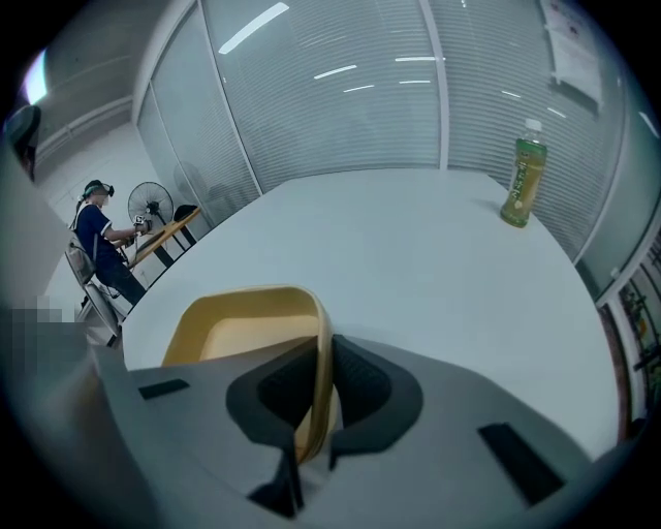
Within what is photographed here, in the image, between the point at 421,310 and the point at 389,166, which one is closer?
the point at 421,310

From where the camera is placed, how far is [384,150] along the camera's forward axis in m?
0.57

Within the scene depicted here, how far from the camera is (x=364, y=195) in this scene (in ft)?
1.37

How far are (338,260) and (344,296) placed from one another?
0.223 feet

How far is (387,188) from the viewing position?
427 mm

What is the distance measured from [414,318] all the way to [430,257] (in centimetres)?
10.5

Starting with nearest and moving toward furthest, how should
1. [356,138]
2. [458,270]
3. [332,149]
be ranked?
1. [458,270]
2. [356,138]
3. [332,149]

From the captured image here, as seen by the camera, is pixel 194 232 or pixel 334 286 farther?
pixel 194 232

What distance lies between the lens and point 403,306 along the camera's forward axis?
0.552 ft

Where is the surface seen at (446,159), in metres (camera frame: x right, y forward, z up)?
(0.476, 0.483, 0.417)

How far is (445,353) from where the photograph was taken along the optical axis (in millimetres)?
119

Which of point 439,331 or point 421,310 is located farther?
point 421,310

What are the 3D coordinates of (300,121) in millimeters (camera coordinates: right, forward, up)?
(-147, 591, 671)

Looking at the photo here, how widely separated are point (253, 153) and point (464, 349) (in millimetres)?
1182

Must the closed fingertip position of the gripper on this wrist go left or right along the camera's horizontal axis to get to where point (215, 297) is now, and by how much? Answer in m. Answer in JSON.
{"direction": "left", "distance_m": 0.118}

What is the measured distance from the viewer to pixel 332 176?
66.9 cm

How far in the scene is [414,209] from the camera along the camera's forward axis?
31.6 centimetres

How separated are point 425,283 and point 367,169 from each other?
64.2 cm

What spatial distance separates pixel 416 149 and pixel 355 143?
0.868 ft

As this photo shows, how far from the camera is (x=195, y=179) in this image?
3.724ft

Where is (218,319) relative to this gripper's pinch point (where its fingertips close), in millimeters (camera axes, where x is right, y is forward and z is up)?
(-125, 47, -16)

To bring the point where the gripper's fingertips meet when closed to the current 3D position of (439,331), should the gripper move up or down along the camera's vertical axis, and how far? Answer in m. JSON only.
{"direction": "down", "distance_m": 0.021}

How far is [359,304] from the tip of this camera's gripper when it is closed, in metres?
0.09

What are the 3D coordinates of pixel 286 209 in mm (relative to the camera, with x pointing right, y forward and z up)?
(-138, 465, 163)

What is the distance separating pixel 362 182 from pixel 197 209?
59.48 inches

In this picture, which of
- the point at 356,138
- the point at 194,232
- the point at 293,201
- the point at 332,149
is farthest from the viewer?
the point at 194,232

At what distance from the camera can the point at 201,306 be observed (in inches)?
5.68
